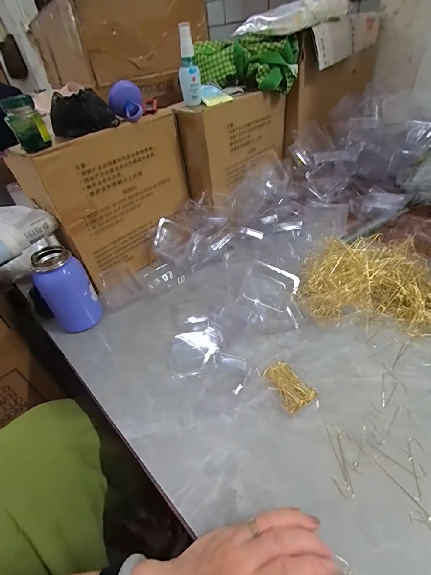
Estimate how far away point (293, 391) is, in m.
0.382
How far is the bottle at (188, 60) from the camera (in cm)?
53.7
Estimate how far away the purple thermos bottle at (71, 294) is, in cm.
49.4
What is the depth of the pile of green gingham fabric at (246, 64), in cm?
62.5
